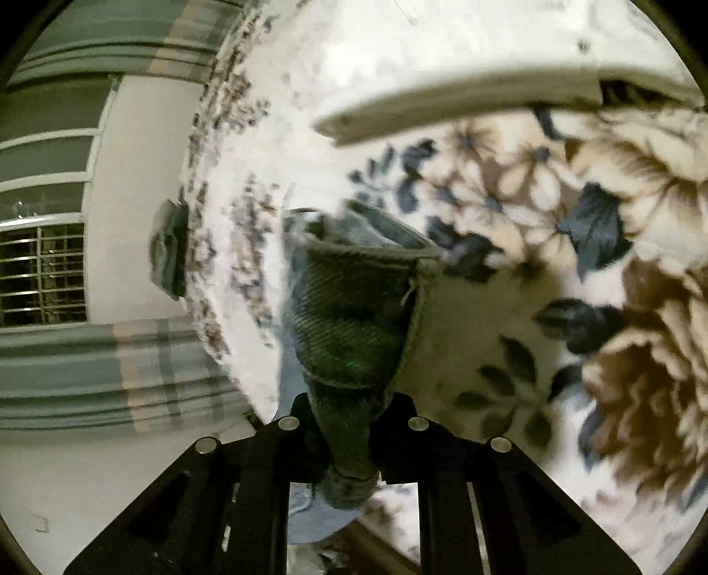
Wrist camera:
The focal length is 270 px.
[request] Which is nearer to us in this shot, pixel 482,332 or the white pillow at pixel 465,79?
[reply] the white pillow at pixel 465,79
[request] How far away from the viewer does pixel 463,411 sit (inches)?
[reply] 5.7 in
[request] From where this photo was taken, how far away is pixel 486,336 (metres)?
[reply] 0.132 m
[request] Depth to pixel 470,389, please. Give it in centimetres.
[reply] 14.0 cm
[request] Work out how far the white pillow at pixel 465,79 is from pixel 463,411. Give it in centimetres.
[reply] 18.1 cm
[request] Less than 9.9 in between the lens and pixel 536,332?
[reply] yep
